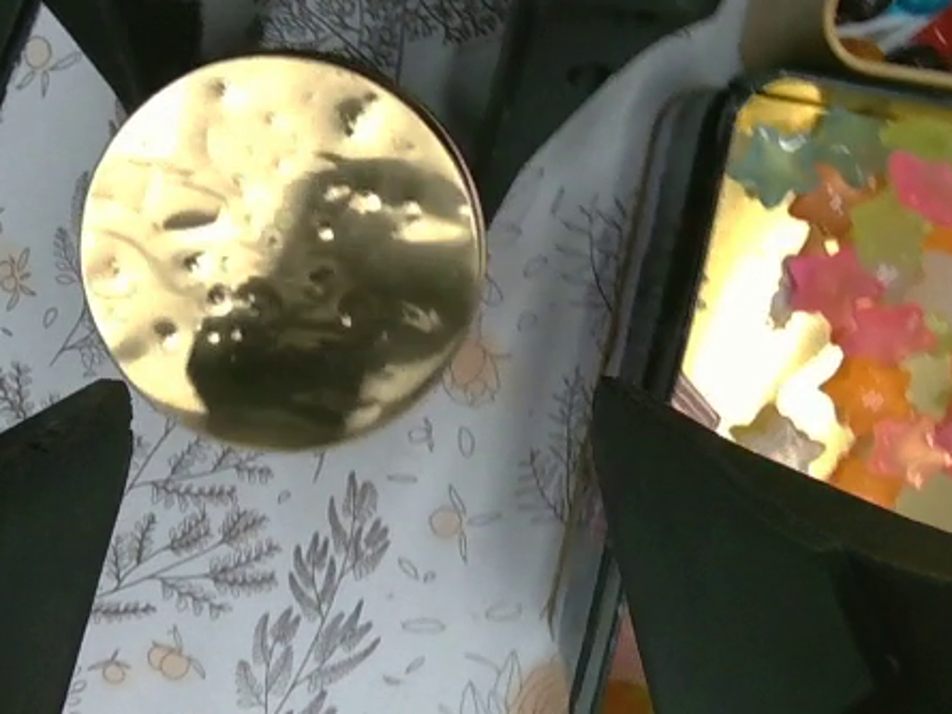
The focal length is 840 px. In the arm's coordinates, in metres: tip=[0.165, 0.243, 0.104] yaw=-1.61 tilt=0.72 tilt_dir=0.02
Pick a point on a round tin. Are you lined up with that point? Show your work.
Round tin: at (283, 251)
Spot straight below the gripper: (367, 369)
Error right in the image: about -0.017 m
Error up in the image: about 0.023 m
Image right, in the arm's axes = (cos(yaw), sin(yaw)) = (cos(-1.61), sin(-1.61)) = (-0.039, -0.999)
Image up, in the arm's axes = (-sin(yaw), cos(yaw)) = (0.999, -0.039)
Move = error right * image right + error up * image up = -0.017 * (-0.039, -0.999) + 0.023 * (0.999, -0.039) = (0.024, 0.016) m
Target = tip + move = (0.165, 0.243) + (0.024, 0.016) = (0.189, 0.259) m
Distance to move = sqrt(0.024^2 + 0.016^2) = 0.029 m
Lined up (within 0.02 m)? 0.029 >= 0.02, so no
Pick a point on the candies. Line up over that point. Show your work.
Candies: at (914, 315)
Spot straight below the gripper: (367, 369)
Error right in the image: about 0.138 m
Error up in the image: about 0.004 m
Image right, in the arm's axes = (cos(yaw), sin(yaw)) = (cos(-1.61), sin(-1.61)) = (-0.039, -0.999)
Image up, in the arm's axes = (-sin(yaw), cos(yaw)) = (0.999, -0.039)
Move = error right * image right + error up * image up = 0.138 * (-0.039, -0.999) + 0.004 * (0.999, -0.039) = (-0.001, -0.138) m
Target = tip + move = (0.165, 0.243) + (-0.001, -0.138) = (0.164, 0.105) m
Distance to move = sqrt((-0.001)^2 + (-0.138)^2) = 0.138 m
Lined up to begin with (within 0.02 m)? 0.138 >= 0.02, so no
